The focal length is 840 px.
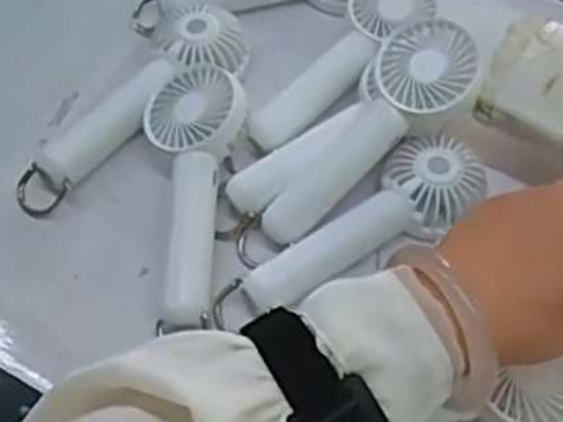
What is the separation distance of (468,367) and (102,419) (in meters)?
0.139

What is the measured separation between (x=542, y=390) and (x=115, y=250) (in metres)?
0.232

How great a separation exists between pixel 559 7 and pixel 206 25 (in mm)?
236

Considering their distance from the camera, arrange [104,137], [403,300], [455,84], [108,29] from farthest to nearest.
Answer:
[108,29], [104,137], [455,84], [403,300]

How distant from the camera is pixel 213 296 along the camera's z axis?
0.438m

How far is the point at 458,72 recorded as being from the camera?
17.40 inches

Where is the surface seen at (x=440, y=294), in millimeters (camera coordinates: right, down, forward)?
(61, 32, 323)

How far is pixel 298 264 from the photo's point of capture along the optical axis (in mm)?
440

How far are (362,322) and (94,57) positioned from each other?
29.7 cm

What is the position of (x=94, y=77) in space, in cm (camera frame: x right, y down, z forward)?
(-11.5, -8.2, 52.6)

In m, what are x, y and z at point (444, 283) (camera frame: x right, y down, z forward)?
(0.064, 0.029, 0.330)

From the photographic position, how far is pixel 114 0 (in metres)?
0.557

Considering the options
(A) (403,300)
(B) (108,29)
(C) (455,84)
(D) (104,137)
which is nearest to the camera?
(A) (403,300)

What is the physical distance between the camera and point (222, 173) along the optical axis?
474 millimetres

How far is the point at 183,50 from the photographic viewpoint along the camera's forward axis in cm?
49.8

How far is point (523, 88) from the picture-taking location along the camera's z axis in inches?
17.60

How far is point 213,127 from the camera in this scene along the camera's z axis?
18.13 inches

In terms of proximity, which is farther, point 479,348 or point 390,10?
point 390,10

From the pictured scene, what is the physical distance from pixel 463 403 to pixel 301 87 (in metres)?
0.229

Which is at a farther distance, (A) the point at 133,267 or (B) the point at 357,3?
(B) the point at 357,3

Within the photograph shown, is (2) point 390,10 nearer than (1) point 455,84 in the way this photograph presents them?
No

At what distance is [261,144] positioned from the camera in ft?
1.573

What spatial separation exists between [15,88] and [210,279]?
0.610 feet
